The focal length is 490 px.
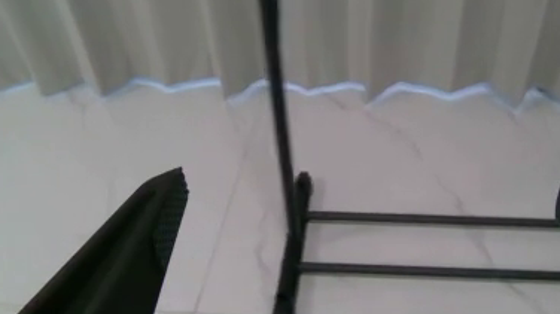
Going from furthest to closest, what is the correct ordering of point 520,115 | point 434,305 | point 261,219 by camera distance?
point 520,115 → point 261,219 → point 434,305

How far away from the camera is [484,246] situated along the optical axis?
94.6 centimetres

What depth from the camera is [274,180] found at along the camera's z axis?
3.818 feet

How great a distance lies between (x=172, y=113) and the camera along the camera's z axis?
142.9 centimetres

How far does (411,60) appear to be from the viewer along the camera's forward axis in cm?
136.5

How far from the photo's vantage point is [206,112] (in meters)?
1.425

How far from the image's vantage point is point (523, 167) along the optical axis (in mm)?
1126

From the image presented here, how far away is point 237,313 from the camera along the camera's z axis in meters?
0.885

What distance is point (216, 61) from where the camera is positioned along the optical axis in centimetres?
140.9

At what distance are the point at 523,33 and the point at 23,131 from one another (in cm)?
137.1

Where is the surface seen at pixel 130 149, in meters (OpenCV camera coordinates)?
(-0.381, -0.017, 1.309)

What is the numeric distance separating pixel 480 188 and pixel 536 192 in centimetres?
12.9

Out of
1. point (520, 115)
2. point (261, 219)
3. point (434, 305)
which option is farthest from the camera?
point (520, 115)

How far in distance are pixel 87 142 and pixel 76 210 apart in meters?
0.270

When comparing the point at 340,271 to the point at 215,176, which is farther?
the point at 215,176

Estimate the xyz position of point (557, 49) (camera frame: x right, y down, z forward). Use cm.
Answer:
(75.1, -29.2, 124.5)

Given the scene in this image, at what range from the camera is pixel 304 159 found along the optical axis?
1215mm

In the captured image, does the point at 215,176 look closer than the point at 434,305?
No

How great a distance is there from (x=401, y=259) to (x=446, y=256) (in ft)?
0.301

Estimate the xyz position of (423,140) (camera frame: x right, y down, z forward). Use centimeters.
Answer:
(38.0, -4.3, 123.8)

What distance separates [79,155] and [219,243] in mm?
513

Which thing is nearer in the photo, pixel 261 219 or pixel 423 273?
pixel 423 273

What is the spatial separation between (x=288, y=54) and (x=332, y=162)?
379 millimetres
